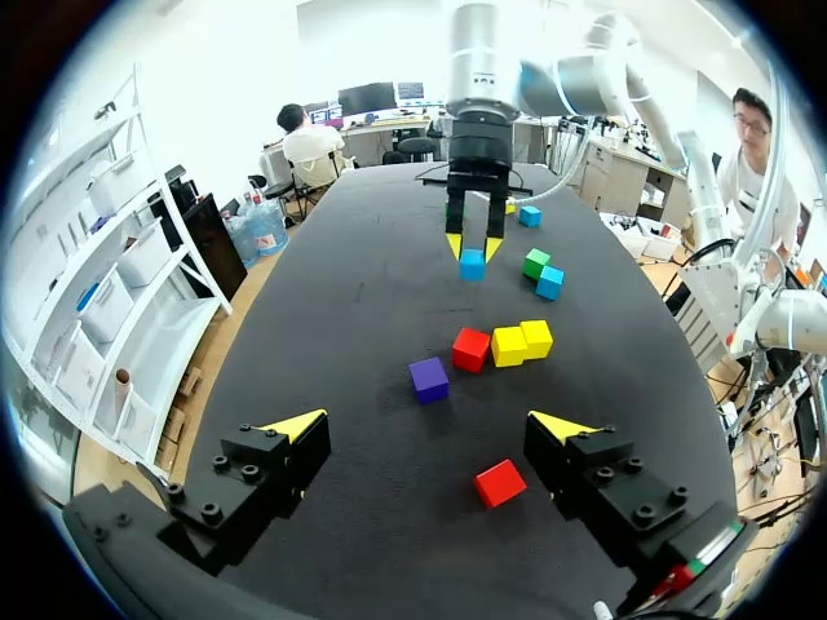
1. What displacement of the red cube @ (472, 342), in camera-frame left/right, up/down and forward/back, would make it coincide with the end blue cube @ (530, 213)? No need to be exact.
right 149 millimeters, then up 219 millimeters, then forward 187 millimeters
2. Is the red cube @ (472, 342) too wide to fit in the gripper, which opens to 19 millimeters? Reply YES or NO.
YES
3. Down or up in the picture: which way must the purple cube @ (429, 375) go to end up at the end blue cube @ (530, 213)?
up
4. If the end blue cube @ (530, 213) were pushed to the purple cube @ (429, 375), would it move closer to the viewer or farther from the viewer?
closer
